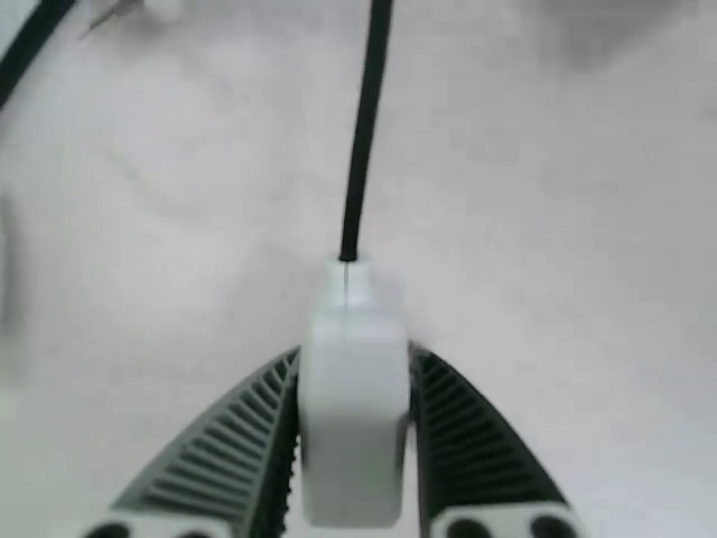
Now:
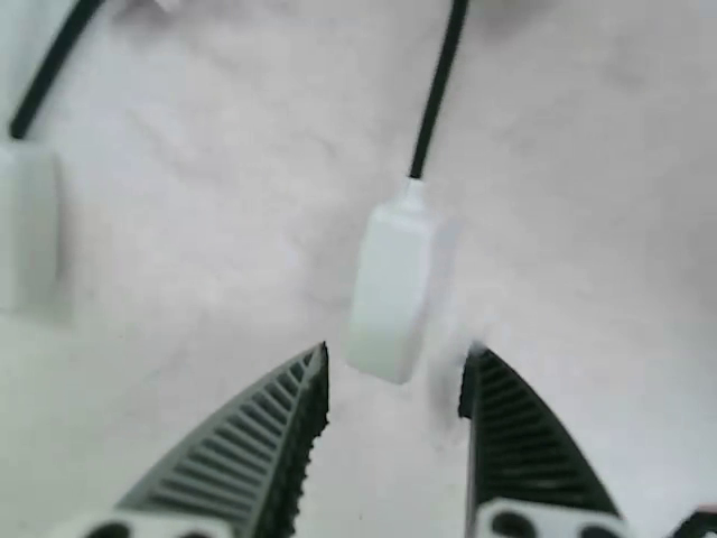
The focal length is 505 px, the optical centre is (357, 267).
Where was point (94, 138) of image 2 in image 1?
[57, 166]
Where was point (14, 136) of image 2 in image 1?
out of view
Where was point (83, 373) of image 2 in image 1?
[39, 434]
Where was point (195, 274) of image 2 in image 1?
[178, 328]
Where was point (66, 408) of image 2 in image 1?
[19, 470]
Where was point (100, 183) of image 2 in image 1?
[63, 219]
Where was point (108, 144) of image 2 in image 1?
[74, 173]
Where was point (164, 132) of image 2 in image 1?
[146, 164]
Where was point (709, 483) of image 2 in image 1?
out of view
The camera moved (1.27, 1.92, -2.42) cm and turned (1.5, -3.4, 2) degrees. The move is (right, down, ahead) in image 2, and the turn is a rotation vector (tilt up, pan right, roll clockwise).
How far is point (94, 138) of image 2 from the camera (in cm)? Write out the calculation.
In image 1: (57, 166)
Lens distortion: small
Corrected for the turn = (57, 166) rotated by (-1.5, 3.4, -2) degrees = (94, 192)
Parallax in y = 192 − 138 = 54 px
Pixels from centre = 192 − 267 = -75 px
Depth = (focal length × move down − pixels from centre × move ahead) ÷ parallax = (505 × 1.92 − (-75) × (-2.42)) ÷ 54 = (969.6 − 181.5) ÷ 54 = 788.1 ÷ 54 = 14.6 cm
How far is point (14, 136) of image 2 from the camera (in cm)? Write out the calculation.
In image 1: out of view, so can't triangulate
Depth by eye ≈ 14.4 cm
